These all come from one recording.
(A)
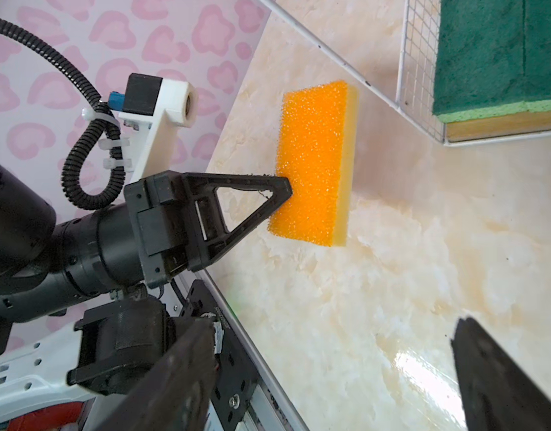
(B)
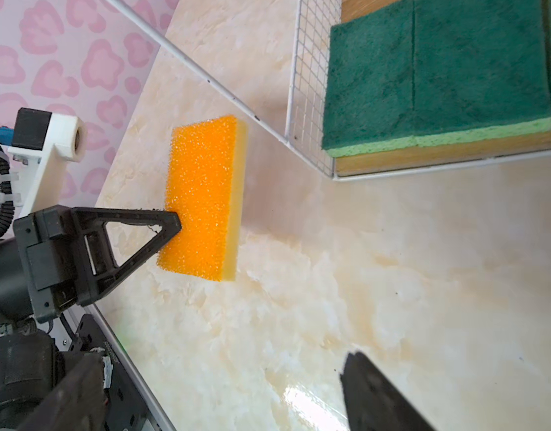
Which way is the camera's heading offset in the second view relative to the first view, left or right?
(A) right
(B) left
(A)
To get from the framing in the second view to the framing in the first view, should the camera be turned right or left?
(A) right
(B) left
(B)
